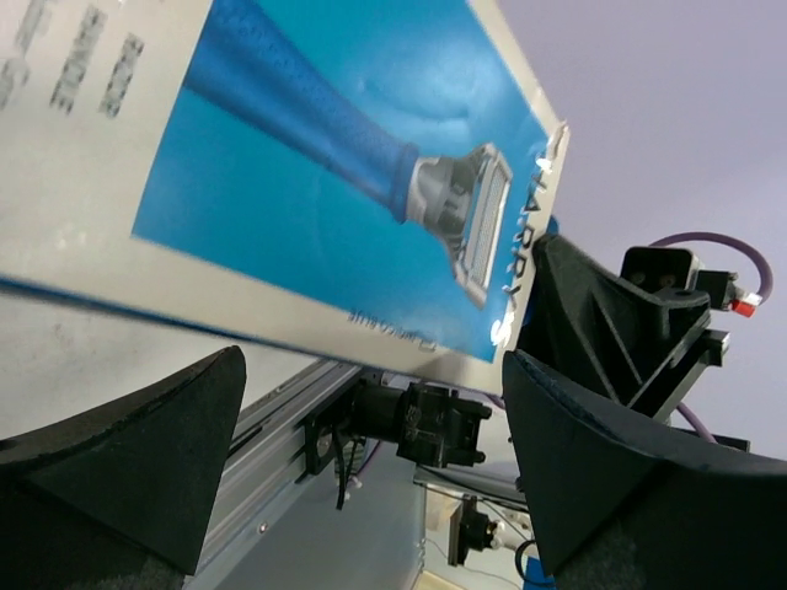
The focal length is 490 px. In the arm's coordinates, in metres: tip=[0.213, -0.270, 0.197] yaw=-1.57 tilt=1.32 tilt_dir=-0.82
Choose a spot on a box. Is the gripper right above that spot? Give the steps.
Box: pixel (299, 175)
Spot straight below the gripper: (374, 356)
Offset right in the image ≈ -0.049 m
Offset up in the image ≈ 0.050 m
Image right, in the arm's axes = (cos(yaw), sin(yaw)) = (cos(-1.57), sin(-1.57)) = (0.001, -1.000)
Image up, in the arm's axes = (-sin(yaw), cos(yaw)) = (1.000, 0.001)
Move = offset right × image right + offset up × image up = -0.049 × (0.001, -1.000) + 0.050 × (1.000, 0.001) = (0.050, 0.049) m
Goal = tip + move = (0.213, -0.270) + (0.050, 0.049) = (0.263, -0.221) m
Length of the move = √(0.050² + 0.049²) = 0.070 m
Lined up (within 0.02 m)? 0.070 ≥ 0.02, so no
